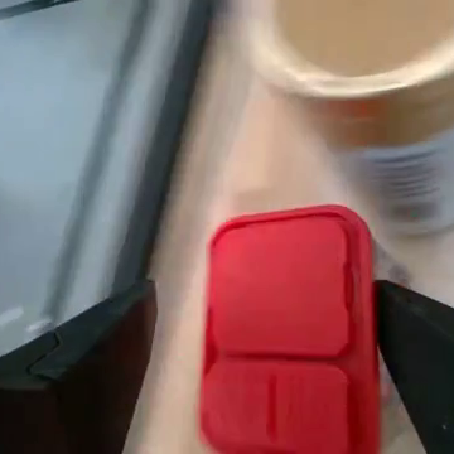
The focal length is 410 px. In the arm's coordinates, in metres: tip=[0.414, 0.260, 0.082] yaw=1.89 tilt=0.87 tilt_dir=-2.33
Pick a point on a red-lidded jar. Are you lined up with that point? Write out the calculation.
Red-lidded jar: at (289, 329)
Where the gripper would land, going straight down: (266, 301)
Offset right in the picture ≈ 0.012 m
Offset up in the picture ≈ -0.010 m
Picture right, in the arm's axes = (cos(yaw), sin(yaw)) = (cos(1.89), sin(1.89)) = (-0.314, 0.949)
Picture up, in the arm's axes = (-sin(yaw), cos(yaw)) = (-0.949, -0.314)
Move = offset right · picture right + offset up · picture up = 0.012 · (-0.314, 0.949) + (-0.010) · (-0.949, -0.314) = (0.006, 0.015) m
Target = tip + move = (0.414, 0.260) + (0.006, 0.015) = (0.420, 0.275) m
Length of the move = √(0.006² + 0.015²) = 0.016 m
Lined up (within 0.02 m)? 0.016 < 0.02, so yes
